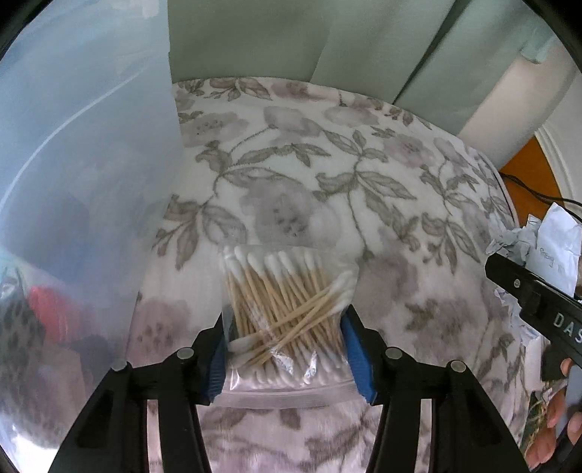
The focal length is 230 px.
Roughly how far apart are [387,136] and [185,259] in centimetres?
23.8

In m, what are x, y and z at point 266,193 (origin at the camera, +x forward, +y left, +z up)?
(0.173, 0.019, 0.033)

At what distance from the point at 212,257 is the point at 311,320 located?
0.266 ft

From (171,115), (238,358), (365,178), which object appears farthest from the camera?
(365,178)

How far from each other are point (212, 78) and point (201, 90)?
0.021 meters

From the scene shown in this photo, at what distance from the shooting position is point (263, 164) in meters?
0.186

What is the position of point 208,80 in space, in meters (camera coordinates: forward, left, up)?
(0.232, 0.103, 0.203)

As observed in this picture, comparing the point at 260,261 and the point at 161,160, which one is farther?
the point at 161,160

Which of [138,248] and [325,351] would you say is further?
[138,248]

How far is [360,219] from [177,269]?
5.44 inches

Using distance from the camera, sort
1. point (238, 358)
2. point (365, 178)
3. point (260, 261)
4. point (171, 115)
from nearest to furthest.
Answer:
point (238, 358), point (260, 261), point (171, 115), point (365, 178)

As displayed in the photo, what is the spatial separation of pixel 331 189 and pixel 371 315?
101 mm

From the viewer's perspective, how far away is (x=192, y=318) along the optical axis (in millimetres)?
127

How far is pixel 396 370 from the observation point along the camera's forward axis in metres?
0.063

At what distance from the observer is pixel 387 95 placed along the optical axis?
0.769ft

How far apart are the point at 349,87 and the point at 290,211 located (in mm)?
193

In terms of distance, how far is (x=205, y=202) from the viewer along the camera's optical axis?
164 millimetres

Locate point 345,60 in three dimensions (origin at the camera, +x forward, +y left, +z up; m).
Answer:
(0.195, -0.061, 0.196)

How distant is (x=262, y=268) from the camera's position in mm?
107

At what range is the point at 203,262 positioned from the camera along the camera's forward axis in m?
0.144

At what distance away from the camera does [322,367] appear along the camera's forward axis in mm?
94

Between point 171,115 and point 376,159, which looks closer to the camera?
point 171,115

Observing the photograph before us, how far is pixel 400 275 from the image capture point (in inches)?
6.10
